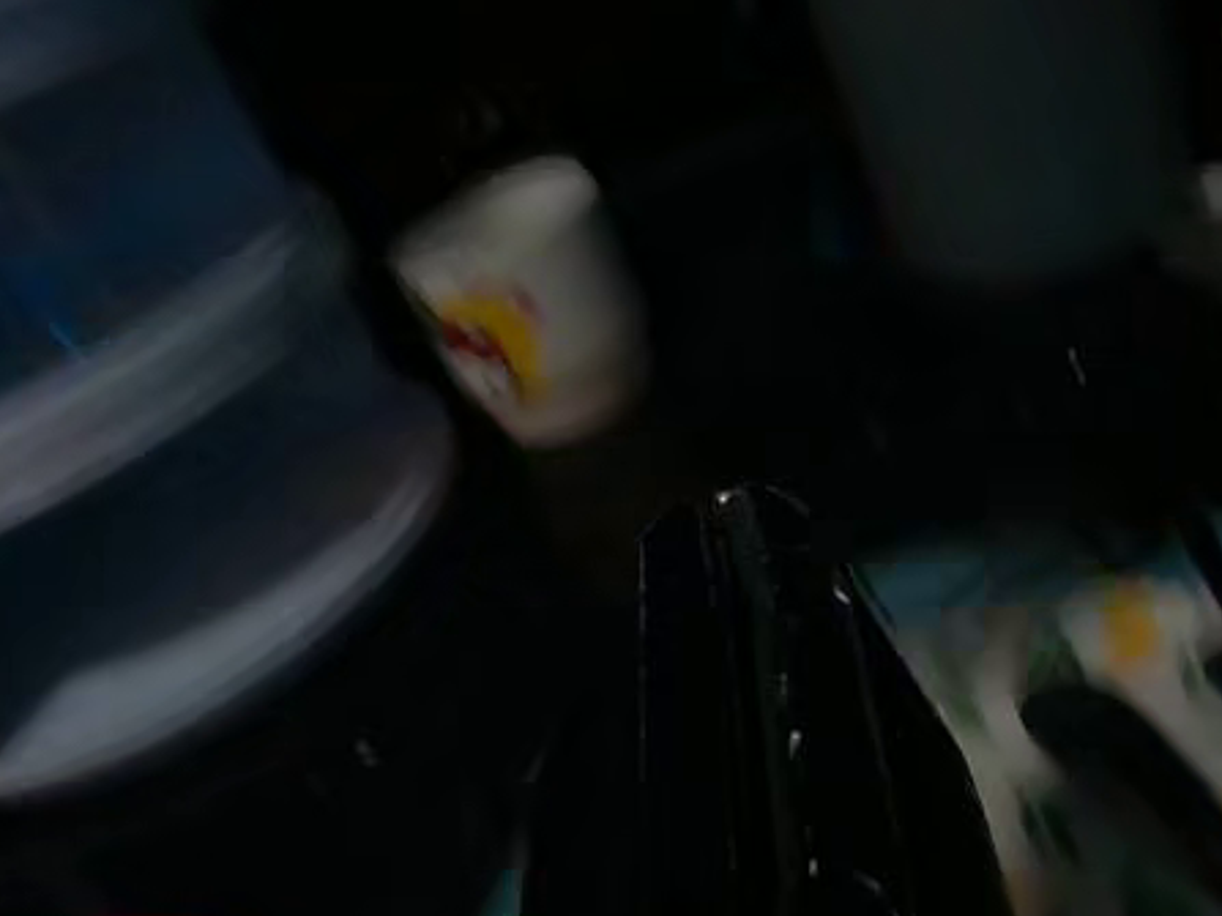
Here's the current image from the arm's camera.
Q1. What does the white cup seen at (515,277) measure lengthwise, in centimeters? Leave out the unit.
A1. 11.4

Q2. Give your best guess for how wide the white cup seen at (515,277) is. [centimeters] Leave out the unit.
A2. 7.7

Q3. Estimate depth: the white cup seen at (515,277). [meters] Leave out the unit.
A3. 0.403

